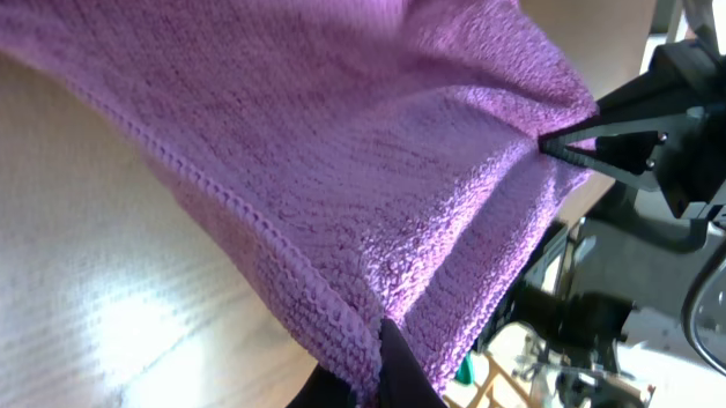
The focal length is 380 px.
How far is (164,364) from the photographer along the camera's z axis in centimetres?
22.8

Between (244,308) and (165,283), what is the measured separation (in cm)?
5.9

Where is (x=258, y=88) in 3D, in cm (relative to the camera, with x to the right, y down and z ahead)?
(-5.5, -6.1, 19.8)

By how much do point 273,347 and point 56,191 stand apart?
0.587 ft

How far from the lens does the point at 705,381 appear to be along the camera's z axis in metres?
0.364

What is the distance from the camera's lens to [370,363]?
0.069 m

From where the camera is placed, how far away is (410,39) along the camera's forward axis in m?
0.243

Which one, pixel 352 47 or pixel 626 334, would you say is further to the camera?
pixel 626 334

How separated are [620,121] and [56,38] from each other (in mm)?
279

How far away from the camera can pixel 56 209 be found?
0.558 feet

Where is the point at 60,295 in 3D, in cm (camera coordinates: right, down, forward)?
(-14.6, 4.4, 18.0)

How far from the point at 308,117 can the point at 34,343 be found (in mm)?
173

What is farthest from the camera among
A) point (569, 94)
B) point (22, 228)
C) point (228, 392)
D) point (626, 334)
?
point (626, 334)

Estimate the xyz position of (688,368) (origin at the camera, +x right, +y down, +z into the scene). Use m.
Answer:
(0.327, 0.165, 0.373)

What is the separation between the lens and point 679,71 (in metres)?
0.210

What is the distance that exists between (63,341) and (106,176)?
0.087m

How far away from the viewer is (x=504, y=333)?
532 millimetres

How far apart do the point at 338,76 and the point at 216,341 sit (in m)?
0.189

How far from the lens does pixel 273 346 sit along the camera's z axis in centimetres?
28.5

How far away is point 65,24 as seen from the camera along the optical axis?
15.1 cm

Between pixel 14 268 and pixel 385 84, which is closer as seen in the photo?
pixel 14 268

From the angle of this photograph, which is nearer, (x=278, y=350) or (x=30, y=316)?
(x=30, y=316)

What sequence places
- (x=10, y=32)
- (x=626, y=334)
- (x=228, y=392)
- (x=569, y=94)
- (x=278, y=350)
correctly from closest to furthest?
(x=10, y=32)
(x=569, y=94)
(x=228, y=392)
(x=278, y=350)
(x=626, y=334)
